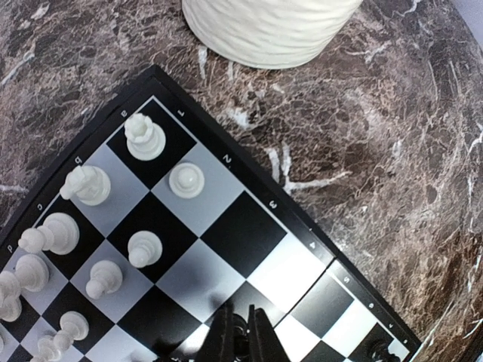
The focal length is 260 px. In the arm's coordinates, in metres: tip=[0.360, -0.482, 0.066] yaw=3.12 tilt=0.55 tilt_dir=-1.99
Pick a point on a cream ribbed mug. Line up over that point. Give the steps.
Cream ribbed mug: at (270, 34)
Spot straight below the gripper: (227, 296)
Gap right in the image: about 0.017 m
Gap up in the image: about 0.124 m
Image right, in the arm's axes = (cos(yaw), sin(yaw)) = (cos(3.12), sin(3.12)) = (-1.000, 0.022)
Image up, in the arm's axes = (-sin(yaw), cos(yaw)) = (-0.022, -1.000)
Move = gap right * image right + gap up * image up = 0.017 * (-1.000, 0.022) + 0.124 * (-0.022, -1.000) = (-0.020, -0.124) m
Target = tip + move = (0.360, -0.482) + (-0.020, -0.124) = (0.340, -0.606) m
Length of the move = sqrt((-0.020)^2 + (-0.124)^2) = 0.126 m
Lined up to begin with (within 0.02 m)? 0.126 >= 0.02, so no
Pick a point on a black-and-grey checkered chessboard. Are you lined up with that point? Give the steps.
Black-and-grey checkered chessboard: at (230, 250)
Spot straight below the gripper: (227, 296)
Gap right in the image: about 0.002 m
Gap up in the image: about 0.023 m
Image right, in the arm's axes = (cos(yaw), sin(yaw)) = (cos(3.12), sin(3.12)) = (-1.000, 0.022)
Image up, in the arm's axes = (-sin(yaw), cos(yaw)) = (-0.022, -1.000)
Move = gap right * image right + gap up * image up = 0.002 * (-1.000, 0.022) + 0.023 * (-0.022, -1.000) = (-0.003, -0.023) m
Target = tip + move = (0.360, -0.482) + (-0.003, -0.023) = (0.357, -0.505) m
Length of the move = sqrt((-0.003)^2 + (-0.023)^2) = 0.023 m
Lined up (within 0.02 m)? 0.023 >= 0.02, so no
